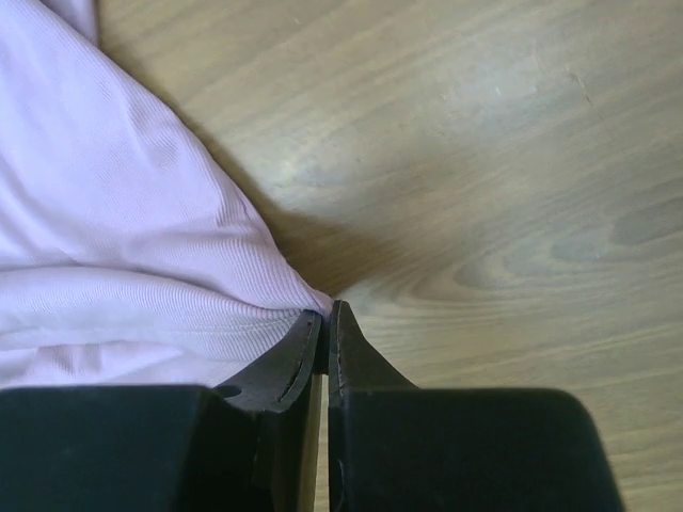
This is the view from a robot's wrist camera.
Question: Compute the depth of the spot at pixel [265, 216] in camera coordinates.
[A] 208 mm
[B] 148 mm
[C] 106 mm
[D] 76 mm
Answer: [A]

Question: Compute the depth of the spot at pixel [32, 317] in camera coordinates.
[A] 422 mm
[B] 208 mm
Answer: [B]

Question: Compute the depth of the spot at pixel [445, 213] in camera coordinates.
[A] 188 mm
[B] 282 mm
[C] 125 mm
[D] 84 mm
Answer: [A]

Question: Compute the depth of the spot at pixel [487, 312] in camera coordinates.
[A] 372 mm
[B] 194 mm
[C] 53 mm
[D] 101 mm
Answer: [B]

Question: Compute the depth of the spot at pixel [26, 94] in camera coordinates.
[A] 830 mm
[B] 407 mm
[C] 199 mm
Answer: [C]

Question: Compute the depth of the spot at pixel [273, 357] in camera coordinates.
[A] 272 mm
[B] 95 mm
[C] 161 mm
[D] 56 mm
Answer: [B]

